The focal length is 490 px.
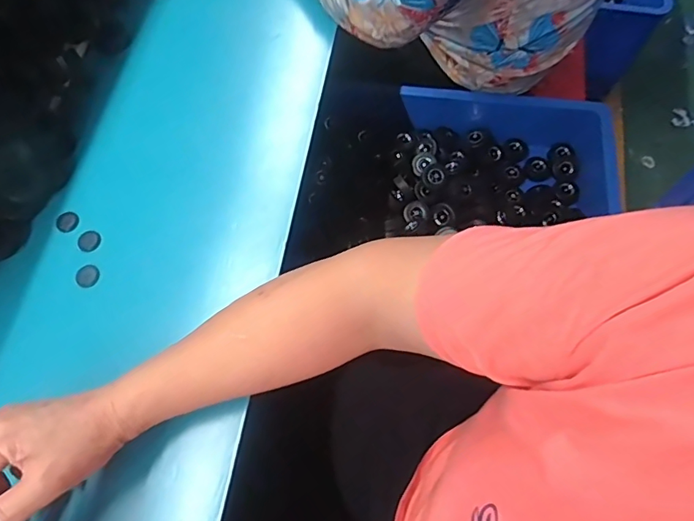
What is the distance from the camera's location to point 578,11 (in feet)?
2.15

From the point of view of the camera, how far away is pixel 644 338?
21.3 centimetres

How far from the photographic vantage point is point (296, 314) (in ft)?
1.15

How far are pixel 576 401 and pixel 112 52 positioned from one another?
0.57 meters

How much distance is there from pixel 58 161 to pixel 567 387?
48.6 centimetres

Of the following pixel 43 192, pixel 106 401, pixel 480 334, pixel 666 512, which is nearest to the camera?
pixel 666 512

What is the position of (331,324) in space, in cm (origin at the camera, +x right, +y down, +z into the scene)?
(-1.1, 4.6, 35.3)

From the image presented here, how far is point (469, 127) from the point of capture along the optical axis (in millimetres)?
800

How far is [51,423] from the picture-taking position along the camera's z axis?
0.32 metres

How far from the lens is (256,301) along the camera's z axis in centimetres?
35.5

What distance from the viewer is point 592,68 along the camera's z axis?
1400 mm

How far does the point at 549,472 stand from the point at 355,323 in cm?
15.0

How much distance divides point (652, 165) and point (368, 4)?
1.23 metres

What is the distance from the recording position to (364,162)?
75.3 cm

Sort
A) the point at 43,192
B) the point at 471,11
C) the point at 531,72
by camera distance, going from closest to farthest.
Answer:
the point at 43,192 < the point at 471,11 < the point at 531,72

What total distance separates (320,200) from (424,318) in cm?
45.6

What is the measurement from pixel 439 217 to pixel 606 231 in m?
0.44

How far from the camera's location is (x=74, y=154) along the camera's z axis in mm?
497

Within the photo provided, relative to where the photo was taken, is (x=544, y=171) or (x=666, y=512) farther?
(x=544, y=171)

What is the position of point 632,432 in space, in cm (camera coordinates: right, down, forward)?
(12.1, 7.3, 21.5)

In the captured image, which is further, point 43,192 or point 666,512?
point 43,192

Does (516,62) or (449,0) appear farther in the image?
(516,62)

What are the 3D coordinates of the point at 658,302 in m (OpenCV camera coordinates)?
(0.130, 0.018, 0.211)
